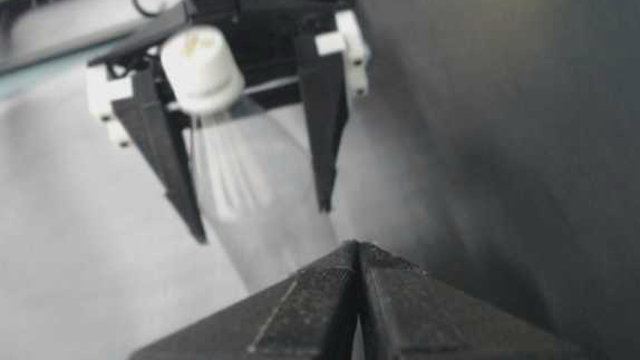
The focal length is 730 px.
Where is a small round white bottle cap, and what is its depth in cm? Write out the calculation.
Pixel: (206, 80)
Endpoints: (171, 85), (232, 56)
Size in pixels = sqrt((232 - 171)^2 + (85 - 56)^2) = 68 px
Physical size: about 3.2 cm
Depth = focal length * physical size / size in pixels = 730 * 3.2 / 68 = 34.4 cm
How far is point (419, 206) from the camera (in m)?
0.52
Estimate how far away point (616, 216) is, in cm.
46.4
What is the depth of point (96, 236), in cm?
60.0
